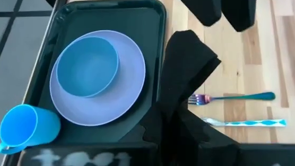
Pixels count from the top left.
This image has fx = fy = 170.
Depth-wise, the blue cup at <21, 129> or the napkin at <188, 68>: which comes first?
The napkin
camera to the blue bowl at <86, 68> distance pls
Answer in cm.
Roughly 45.1 cm
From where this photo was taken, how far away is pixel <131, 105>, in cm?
Roughly 38.7 cm
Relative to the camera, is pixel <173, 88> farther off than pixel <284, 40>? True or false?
False
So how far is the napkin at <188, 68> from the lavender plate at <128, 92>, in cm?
Roughly 33.2 cm
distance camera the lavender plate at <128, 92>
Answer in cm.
Roughly 41.9 cm
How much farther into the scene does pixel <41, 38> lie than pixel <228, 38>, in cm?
Roughly 124.9 cm
